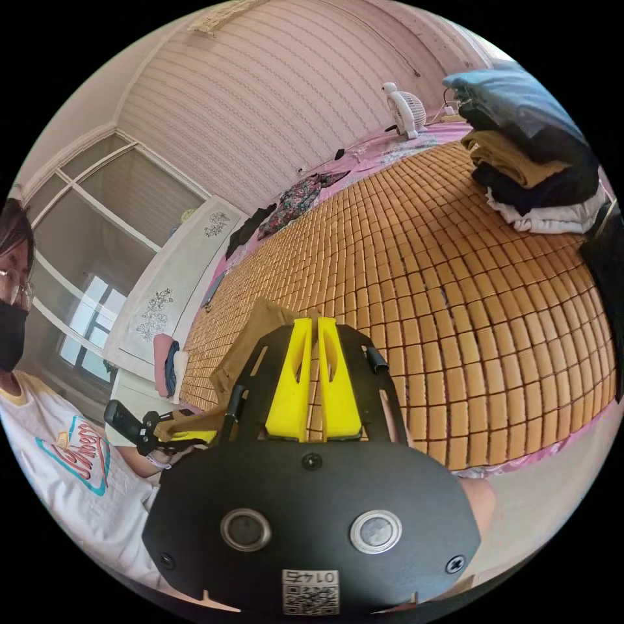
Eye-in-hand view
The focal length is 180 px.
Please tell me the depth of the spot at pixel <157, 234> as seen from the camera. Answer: 120.1 cm
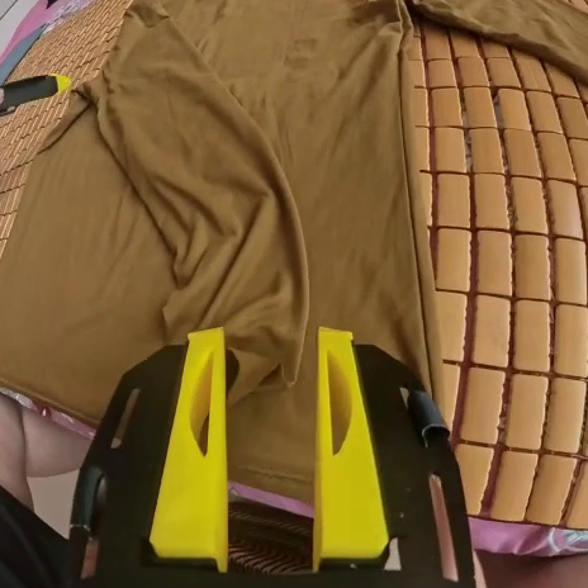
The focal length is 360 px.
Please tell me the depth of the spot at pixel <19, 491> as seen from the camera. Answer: 29.1 cm
